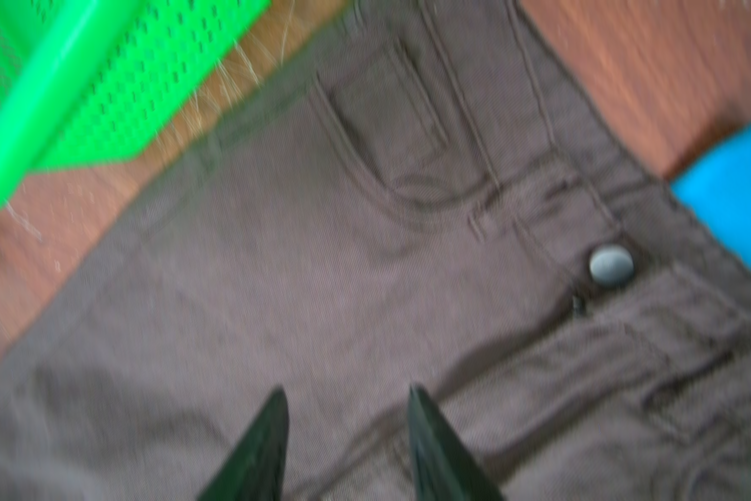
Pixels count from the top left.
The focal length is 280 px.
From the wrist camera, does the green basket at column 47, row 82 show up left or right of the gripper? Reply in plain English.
The green basket at column 47, row 82 is positioned to the gripper's left.
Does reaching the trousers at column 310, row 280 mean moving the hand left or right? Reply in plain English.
To line up with the trousers at column 310, row 280, the gripper must shift left.
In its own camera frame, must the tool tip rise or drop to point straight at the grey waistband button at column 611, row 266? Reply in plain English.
In the camera picture, the vertical way to aim at the grey waistband button at column 611, row 266 is up.
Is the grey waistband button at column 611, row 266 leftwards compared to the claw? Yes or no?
No.
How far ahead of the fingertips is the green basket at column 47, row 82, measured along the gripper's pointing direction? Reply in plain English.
Along the gripper's pointing direction, the green basket at column 47, row 82 lies ahead of the fingertips by 4.8 cm.
